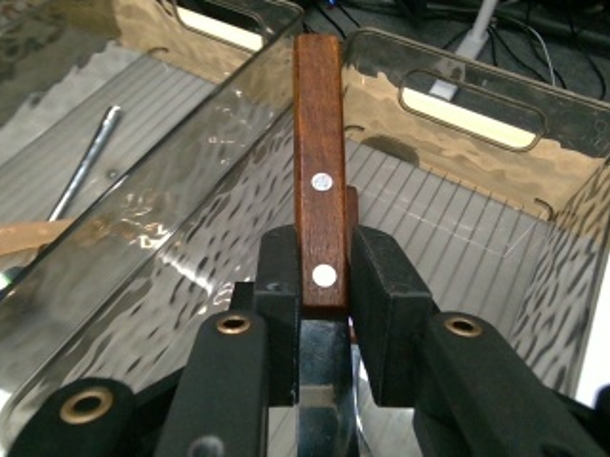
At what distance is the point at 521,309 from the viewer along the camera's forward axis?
23.1cm

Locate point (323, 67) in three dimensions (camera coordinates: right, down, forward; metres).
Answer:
(0.005, -0.046, 0.119)

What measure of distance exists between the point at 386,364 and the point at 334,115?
2.50 inches

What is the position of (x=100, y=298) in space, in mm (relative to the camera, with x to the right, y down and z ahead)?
(-104, 35, 204)

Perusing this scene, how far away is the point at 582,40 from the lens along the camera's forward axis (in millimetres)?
1455

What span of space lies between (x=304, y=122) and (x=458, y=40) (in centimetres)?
156.2

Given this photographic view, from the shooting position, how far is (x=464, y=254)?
24.9 cm

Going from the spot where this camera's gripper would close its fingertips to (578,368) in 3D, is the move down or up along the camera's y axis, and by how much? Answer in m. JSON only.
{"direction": "down", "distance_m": 0.037}

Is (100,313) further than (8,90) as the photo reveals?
No

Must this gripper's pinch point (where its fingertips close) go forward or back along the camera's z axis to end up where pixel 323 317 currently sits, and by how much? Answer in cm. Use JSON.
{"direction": "back", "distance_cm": 2.5}

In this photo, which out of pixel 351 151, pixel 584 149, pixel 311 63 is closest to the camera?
pixel 311 63

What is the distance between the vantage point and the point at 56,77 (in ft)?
0.965

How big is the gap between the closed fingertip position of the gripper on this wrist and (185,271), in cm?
9.8

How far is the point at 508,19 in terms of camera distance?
1492 millimetres

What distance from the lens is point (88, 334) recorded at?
0.145 m

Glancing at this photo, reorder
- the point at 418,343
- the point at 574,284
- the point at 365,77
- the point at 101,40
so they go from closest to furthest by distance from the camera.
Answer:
the point at 418,343, the point at 574,284, the point at 365,77, the point at 101,40

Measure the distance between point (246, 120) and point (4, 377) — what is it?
181 mm

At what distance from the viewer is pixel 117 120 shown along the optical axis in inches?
11.94

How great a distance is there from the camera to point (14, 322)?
0.160m

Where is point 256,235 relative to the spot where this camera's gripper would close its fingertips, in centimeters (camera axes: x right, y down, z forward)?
(-3.2, -0.5, 13.7)

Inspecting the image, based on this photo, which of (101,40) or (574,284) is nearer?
(574,284)

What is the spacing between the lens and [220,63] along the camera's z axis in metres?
0.317

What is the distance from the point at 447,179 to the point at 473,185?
0.017 meters

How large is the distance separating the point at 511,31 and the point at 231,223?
1.625m

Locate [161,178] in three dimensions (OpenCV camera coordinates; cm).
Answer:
(-7.2, -2.5, 20.2)

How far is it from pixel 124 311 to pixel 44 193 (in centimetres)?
15.8
